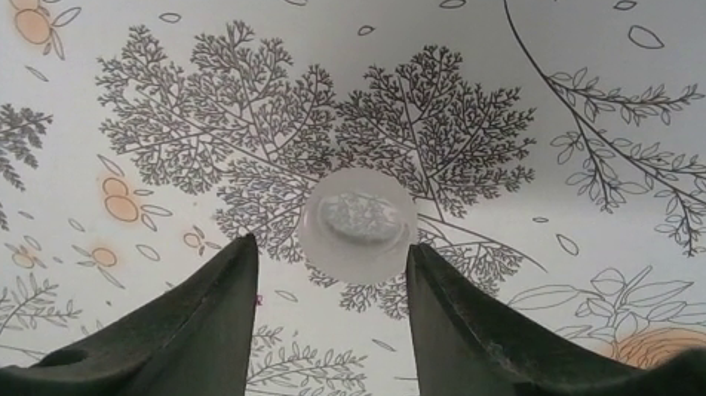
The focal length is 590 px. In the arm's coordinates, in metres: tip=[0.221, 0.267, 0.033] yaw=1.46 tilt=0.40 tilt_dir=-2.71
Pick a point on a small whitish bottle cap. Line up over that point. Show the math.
Small whitish bottle cap: pixel (359, 215)
Going straight down, the gripper lands at: (348, 206)
Offset right in the image ≈ 0.003 m
Offset up in the image ≈ -0.003 m
Image right, in the arm's axes = (cos(yaw), sin(yaw)) = (cos(1.46), sin(1.46)) = (0.111, 0.994)
Image up, in the arm's axes = (-sin(yaw), cos(yaw)) = (-0.994, 0.111)
Move = offset right × image right + offset up × image up = 0.003 × (0.111, 0.994) + (-0.003) × (-0.994, 0.111) = (0.003, 0.003) m
Target = tip + move = (0.221, 0.267) + (0.003, 0.003) = (0.224, 0.270) m
Distance to move = √(0.003² + 0.003²) = 0.004 m
Lined up before the move (within 0.02 m)? 0.004 < 0.02, so yes
